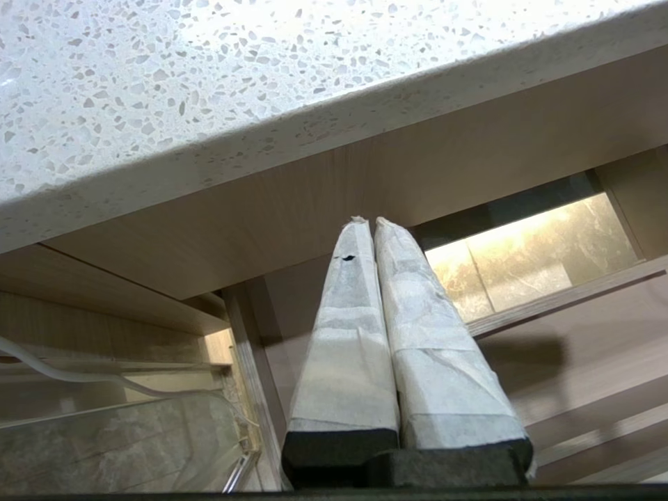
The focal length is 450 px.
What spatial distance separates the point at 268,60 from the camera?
0.172 metres

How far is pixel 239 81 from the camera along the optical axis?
0.170m

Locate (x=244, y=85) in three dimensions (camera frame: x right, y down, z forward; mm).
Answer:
(-35, -63, 170)

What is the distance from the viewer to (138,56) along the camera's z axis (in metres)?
0.169

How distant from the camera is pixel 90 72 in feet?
0.549

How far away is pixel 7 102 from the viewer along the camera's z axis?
0.165 m

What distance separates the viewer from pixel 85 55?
168 mm

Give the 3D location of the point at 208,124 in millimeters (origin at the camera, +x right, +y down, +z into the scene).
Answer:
(-48, -47, 167)

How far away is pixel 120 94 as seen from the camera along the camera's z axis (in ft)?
0.549

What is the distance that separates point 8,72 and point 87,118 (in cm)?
3.5

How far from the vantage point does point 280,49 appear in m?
0.173

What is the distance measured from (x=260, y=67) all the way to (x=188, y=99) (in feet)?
0.098

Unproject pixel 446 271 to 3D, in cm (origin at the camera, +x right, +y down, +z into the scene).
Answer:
(19.7, 3.7, 79.6)

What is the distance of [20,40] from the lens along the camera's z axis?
168mm
